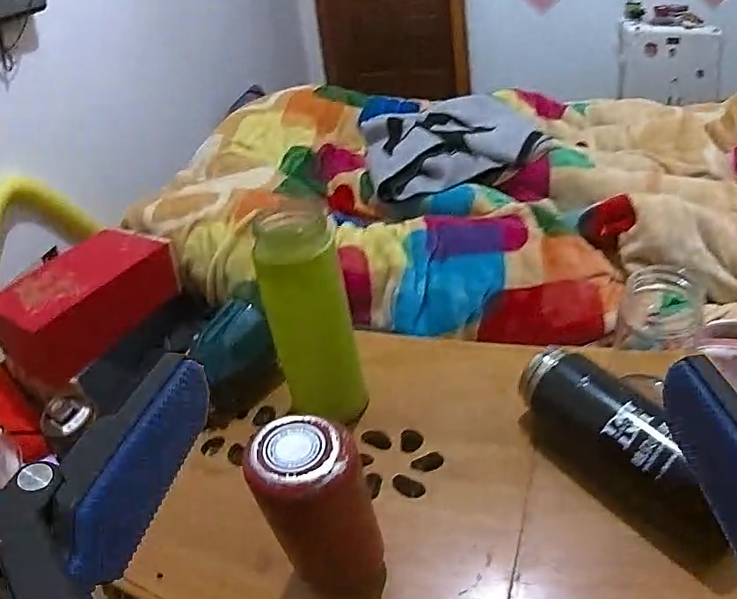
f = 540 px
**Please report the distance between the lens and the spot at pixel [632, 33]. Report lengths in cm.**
Roughly 149.3 cm.

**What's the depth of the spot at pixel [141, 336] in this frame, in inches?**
That's 30.2 in.

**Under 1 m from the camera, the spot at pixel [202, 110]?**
no

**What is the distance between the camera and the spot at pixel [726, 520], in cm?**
It's 7.7 cm away.

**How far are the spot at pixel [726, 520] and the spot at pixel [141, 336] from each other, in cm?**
Just about 80.0 cm.

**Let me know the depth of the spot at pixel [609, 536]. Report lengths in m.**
It's roughly 0.325 m from the lens.

